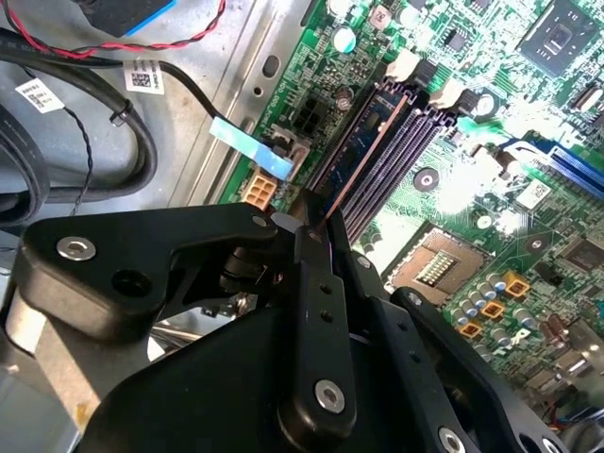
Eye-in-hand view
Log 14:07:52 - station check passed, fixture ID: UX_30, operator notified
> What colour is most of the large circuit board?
Most of the circuit board is green.
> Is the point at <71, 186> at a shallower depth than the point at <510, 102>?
no
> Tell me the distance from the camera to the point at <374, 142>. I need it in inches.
It's 6.0 inches away.
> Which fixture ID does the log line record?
The log line records the fixture ID UX_30.
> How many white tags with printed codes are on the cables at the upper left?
Two tags.
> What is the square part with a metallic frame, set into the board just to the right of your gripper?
It is a CPU socket.
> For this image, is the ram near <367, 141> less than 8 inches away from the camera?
yes
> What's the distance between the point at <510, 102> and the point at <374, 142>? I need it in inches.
Looks like 2.5 inches.
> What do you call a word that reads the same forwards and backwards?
A word that reads the same in both directions is called a palindrome.
